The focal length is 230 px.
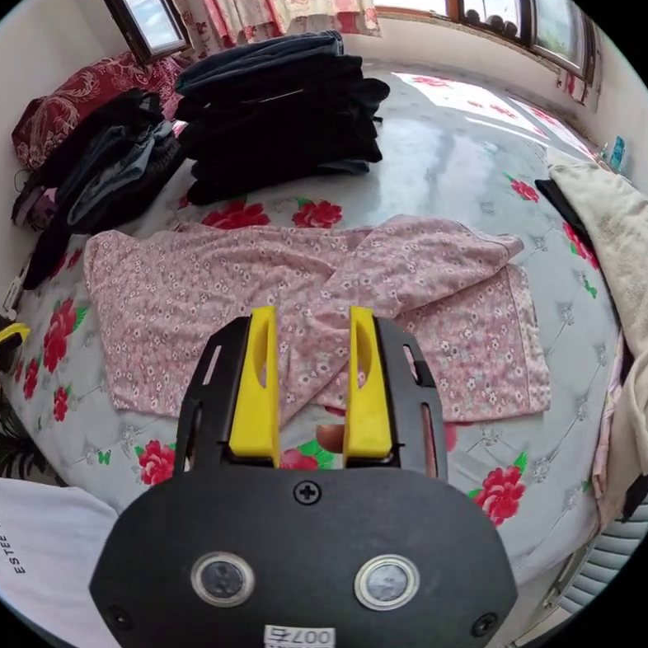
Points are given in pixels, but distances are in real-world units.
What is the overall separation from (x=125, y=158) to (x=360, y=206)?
51.7 centimetres

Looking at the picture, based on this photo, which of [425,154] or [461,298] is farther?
[425,154]

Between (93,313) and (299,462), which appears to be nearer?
(299,462)

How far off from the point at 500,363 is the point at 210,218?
0.52 m

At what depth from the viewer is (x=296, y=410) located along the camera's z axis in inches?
9.37

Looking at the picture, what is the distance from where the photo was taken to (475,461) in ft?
0.66

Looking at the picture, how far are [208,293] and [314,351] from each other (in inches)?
6.86

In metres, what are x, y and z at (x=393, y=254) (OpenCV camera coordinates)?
(0.090, -0.087, 0.280)

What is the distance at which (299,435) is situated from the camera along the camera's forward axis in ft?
0.77

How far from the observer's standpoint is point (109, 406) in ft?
0.83

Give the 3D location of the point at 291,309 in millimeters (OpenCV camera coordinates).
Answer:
(-40, -18, 284)

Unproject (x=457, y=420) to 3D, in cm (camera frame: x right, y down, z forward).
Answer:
(14.8, 10.5, 22.1)

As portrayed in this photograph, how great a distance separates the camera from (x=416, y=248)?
28.2cm

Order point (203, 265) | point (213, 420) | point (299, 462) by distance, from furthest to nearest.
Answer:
point (203, 265), point (299, 462), point (213, 420)

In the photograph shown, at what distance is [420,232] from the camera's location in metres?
0.30

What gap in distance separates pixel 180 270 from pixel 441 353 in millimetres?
387

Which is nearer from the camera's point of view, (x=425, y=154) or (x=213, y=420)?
(x=213, y=420)

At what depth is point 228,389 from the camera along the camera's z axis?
7.3 cm

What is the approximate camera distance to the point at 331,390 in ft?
0.81

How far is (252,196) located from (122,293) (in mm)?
299

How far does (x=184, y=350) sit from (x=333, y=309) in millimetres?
197

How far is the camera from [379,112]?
0.50 m

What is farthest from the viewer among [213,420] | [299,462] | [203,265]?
[203,265]
